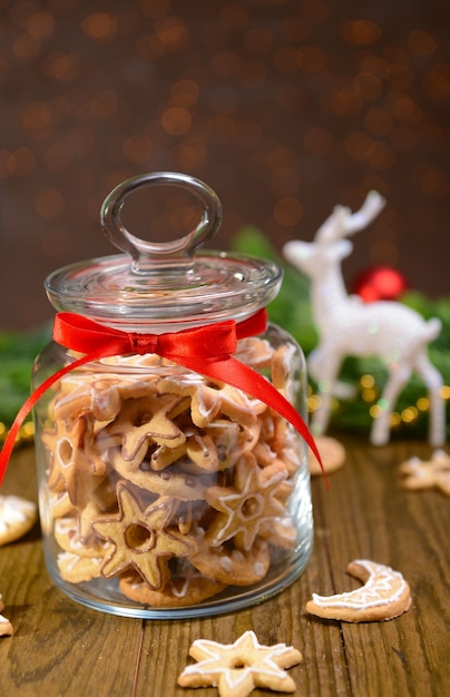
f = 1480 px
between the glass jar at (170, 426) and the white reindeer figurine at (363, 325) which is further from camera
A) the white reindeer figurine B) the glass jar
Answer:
A
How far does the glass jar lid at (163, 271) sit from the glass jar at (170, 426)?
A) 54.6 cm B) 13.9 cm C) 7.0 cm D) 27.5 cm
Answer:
C
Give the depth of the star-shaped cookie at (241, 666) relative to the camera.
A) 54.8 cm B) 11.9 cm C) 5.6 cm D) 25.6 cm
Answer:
A
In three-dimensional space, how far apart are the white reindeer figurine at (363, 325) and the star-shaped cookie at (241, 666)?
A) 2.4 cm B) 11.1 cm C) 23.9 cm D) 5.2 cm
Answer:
C
